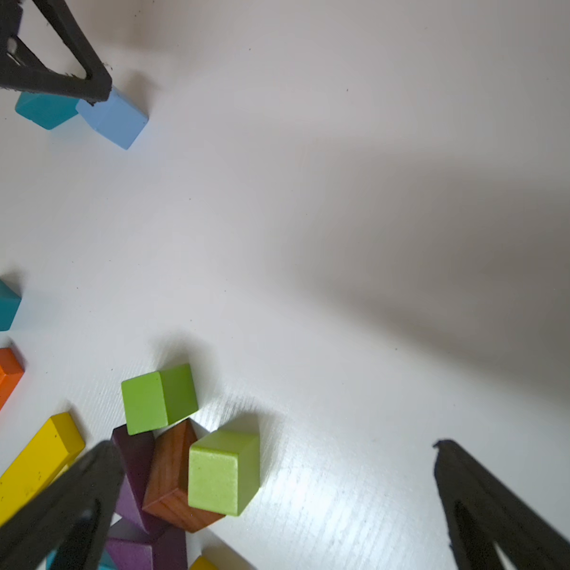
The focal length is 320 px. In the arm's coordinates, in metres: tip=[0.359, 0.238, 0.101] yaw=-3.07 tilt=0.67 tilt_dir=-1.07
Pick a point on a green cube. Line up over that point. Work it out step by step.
Green cube: pixel (158, 394)
Where the gripper would land: (320, 400)
Gap right in the image: about -0.088 m
Gap up in the image: about 0.002 m
Image right, in the arm's axes = (cos(yaw), sin(yaw)) = (cos(-3.07), sin(-3.07)) = (-0.997, -0.072)
Image up, in the arm's axes = (-sin(yaw), cos(yaw)) = (0.072, -0.997)
Move = gap right * image right + gap up * image up = -0.088 * (-0.997, -0.072) + 0.002 * (0.072, -0.997) = (0.088, 0.004) m
Target = tip + move = (0.359, 0.238) + (0.088, 0.004) = (0.447, 0.242) m
Distance to move = sqrt(0.088^2 + 0.004^2) = 0.088 m
Lined up before the move (within 0.02 m)? 0.088 >= 0.02, so no
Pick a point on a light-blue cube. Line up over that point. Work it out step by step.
Light-blue cube: pixel (114, 117)
Where the gripper would land: (320, 400)
Gap right in the image: about -0.142 m
Gap up in the image: about 0.177 m
Image right, in the arm's axes = (cos(yaw), sin(yaw)) = (cos(-3.07), sin(-3.07)) = (-0.997, -0.072)
Image up, in the arm's axes = (-sin(yaw), cos(yaw)) = (0.072, -0.997)
Move = gap right * image right + gap up * image up = -0.142 * (-0.997, -0.072) + 0.177 * (0.072, -0.997) = (0.154, -0.166) m
Target = tip + move = (0.359, 0.238) + (0.154, -0.166) = (0.513, 0.072) m
Distance to move = sqrt(0.154^2 + (-0.166)^2) = 0.226 m
Lined up before the move (within 0.02 m)? 0.226 >= 0.02, so no
